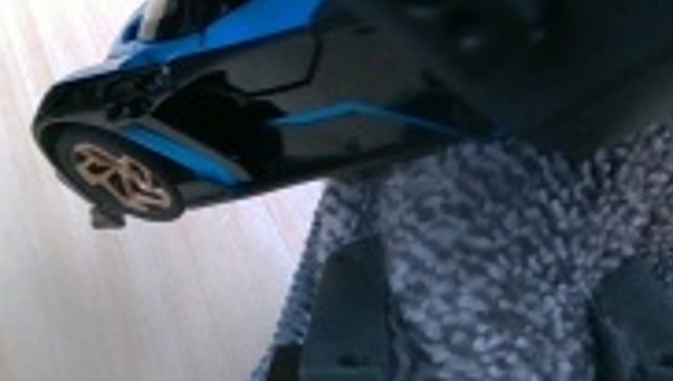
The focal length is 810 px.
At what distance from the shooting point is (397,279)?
0.295ft

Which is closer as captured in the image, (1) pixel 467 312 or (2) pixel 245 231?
(1) pixel 467 312

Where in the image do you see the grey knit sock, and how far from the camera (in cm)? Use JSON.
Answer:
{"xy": [549, 271], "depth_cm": 8.6}

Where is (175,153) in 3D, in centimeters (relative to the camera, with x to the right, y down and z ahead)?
(-2.3, -0.5, 12.0)

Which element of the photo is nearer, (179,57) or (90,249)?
(179,57)

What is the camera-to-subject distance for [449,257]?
0.088 m

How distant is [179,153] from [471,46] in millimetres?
67

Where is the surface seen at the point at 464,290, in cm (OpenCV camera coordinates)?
(1.4, 1.1, 8.6)

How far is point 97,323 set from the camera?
0.227 m

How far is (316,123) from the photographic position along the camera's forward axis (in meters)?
0.108

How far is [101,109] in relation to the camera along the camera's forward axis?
120 mm

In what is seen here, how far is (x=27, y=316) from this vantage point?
0.762ft

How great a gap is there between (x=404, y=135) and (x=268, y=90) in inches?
0.73

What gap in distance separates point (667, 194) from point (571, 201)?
18mm

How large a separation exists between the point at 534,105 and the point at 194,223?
18.9 cm

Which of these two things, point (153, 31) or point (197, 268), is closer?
point (153, 31)

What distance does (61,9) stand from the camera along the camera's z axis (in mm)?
320

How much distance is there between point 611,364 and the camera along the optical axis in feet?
0.260
